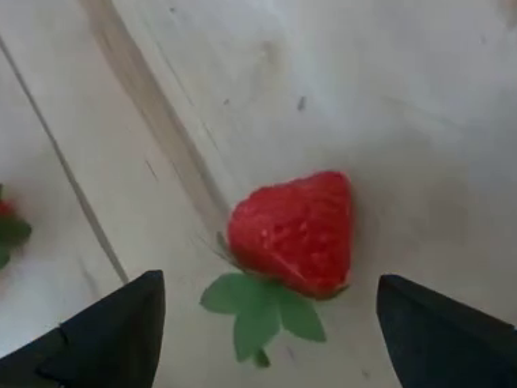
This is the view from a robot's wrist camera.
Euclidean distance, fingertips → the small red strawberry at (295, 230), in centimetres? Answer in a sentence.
Distance from the claw tips to the small red strawberry at (295, 230) is estimated at 1.7 cm.

